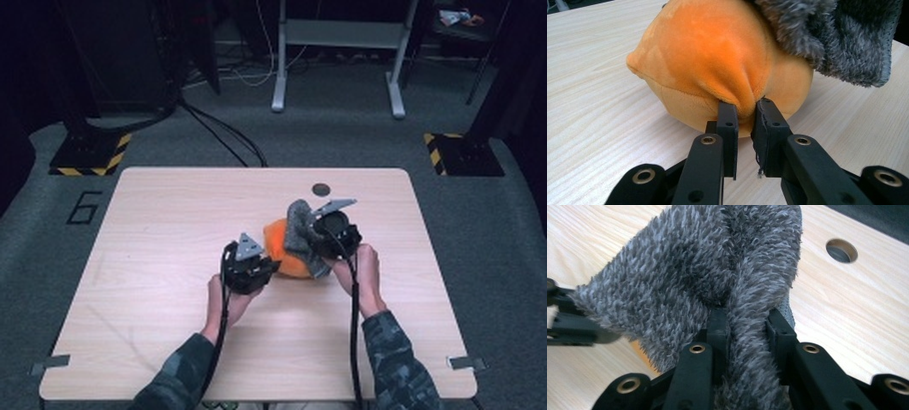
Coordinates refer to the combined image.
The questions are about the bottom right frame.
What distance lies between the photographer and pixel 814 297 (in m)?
0.245

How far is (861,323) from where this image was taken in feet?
0.765

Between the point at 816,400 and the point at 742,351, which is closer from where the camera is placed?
the point at 816,400

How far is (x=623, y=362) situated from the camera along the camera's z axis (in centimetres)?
19.3

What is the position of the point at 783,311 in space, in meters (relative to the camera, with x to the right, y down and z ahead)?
(0.031, 0.002, 0.103)

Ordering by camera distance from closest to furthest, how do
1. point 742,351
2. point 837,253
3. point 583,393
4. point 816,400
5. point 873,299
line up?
point 816,400 → point 742,351 → point 583,393 → point 873,299 → point 837,253

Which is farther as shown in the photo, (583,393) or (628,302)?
(583,393)

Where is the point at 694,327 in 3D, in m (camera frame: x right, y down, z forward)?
(-0.018, 0.011, 0.102)

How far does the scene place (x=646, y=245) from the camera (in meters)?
0.086

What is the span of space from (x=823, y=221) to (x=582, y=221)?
1.245ft

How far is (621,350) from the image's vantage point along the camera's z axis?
0.198m

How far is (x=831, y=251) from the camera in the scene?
285mm

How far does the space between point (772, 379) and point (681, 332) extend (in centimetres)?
5.2

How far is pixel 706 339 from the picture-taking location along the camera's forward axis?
8.9 cm

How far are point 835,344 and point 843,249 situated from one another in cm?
16.3

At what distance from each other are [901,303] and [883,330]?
0.058 m

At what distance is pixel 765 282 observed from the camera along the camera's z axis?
0.293 feet
